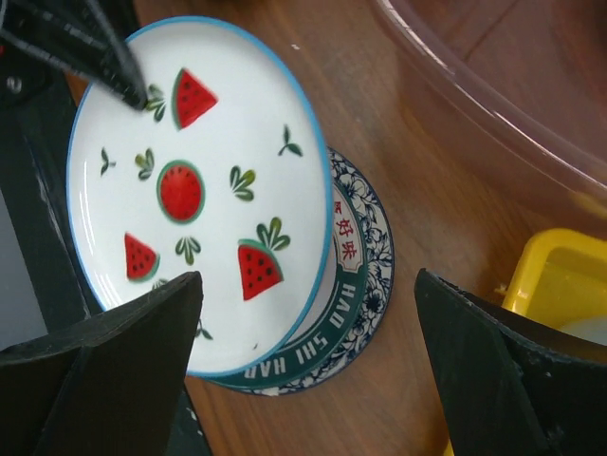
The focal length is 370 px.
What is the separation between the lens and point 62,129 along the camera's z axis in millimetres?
383

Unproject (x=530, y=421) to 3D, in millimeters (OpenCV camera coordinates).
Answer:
(43, 36, 71)

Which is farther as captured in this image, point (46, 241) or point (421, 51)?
point (46, 241)

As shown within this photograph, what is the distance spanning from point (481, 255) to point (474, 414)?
8.87 inches

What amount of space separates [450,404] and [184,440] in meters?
0.302

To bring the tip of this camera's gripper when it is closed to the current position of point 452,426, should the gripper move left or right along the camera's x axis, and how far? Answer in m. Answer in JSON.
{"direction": "right", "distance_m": 0.044}

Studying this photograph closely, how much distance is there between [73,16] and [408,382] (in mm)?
337

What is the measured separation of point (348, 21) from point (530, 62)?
0.158 metres

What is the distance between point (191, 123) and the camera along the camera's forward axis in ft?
0.729

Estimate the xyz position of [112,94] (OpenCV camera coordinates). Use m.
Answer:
(-0.124, -0.087, 0.231)

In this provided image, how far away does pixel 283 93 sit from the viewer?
0.616ft

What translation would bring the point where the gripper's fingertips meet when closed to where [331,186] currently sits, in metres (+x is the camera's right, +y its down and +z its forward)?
(0.011, -0.040, 0.026)

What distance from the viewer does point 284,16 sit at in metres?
0.347

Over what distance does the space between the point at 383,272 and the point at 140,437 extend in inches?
8.66

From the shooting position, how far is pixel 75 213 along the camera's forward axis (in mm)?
262

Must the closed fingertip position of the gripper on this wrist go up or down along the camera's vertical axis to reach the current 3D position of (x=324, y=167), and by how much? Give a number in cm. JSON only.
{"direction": "up", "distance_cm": 4.9}

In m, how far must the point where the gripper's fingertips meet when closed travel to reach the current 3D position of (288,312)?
0.053

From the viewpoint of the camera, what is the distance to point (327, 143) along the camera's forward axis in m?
0.329

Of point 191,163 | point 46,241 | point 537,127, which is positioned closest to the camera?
point 537,127

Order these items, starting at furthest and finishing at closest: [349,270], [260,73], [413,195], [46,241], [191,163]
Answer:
[46,241] > [413,195] > [349,270] > [191,163] > [260,73]

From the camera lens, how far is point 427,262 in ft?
1.002

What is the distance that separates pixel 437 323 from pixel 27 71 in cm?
47.6

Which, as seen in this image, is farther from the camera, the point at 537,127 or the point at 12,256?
the point at 12,256

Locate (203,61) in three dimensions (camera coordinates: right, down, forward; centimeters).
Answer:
(-6.0, -9.6, 20.7)

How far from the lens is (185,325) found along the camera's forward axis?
129mm

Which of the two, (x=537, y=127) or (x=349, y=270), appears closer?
(x=537, y=127)

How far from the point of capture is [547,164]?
0.491 ft
